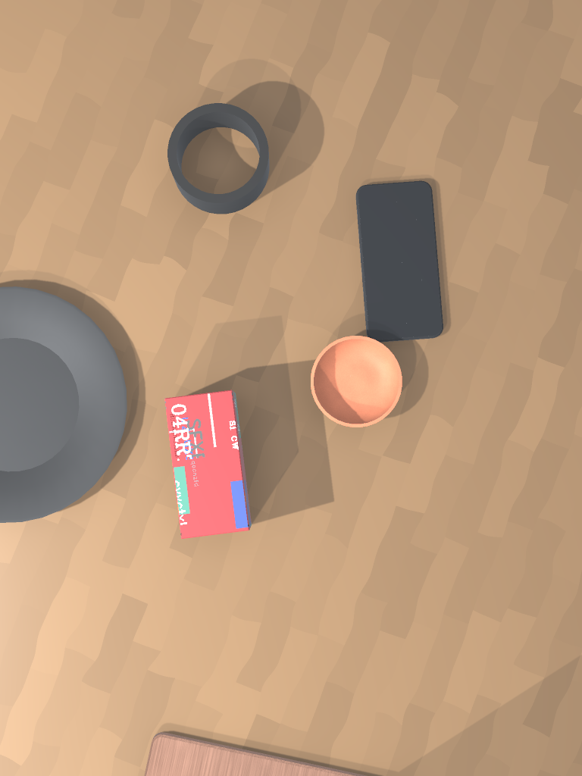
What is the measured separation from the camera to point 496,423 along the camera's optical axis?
3.415 ft

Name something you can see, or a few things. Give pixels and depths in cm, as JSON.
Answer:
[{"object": "box", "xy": [208, 464], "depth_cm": 96.6}]

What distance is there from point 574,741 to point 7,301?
0.671m

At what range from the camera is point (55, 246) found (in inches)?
41.21

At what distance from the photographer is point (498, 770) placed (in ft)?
3.360

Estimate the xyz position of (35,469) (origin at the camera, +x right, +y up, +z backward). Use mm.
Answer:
(-240, -76, -1031)

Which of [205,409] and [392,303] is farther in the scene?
[392,303]

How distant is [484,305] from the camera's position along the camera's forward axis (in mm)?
1047

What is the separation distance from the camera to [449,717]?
1.026 m

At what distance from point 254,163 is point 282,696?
0.504 meters

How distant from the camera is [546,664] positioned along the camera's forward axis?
1029 mm

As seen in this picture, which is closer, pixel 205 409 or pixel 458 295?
pixel 205 409

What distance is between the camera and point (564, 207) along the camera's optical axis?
1.052 meters

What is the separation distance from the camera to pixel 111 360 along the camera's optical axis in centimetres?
102.5

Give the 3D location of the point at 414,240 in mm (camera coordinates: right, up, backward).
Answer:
(117, 140, -1041)

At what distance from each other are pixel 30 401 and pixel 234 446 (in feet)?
0.691

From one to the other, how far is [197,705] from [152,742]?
5.2 centimetres
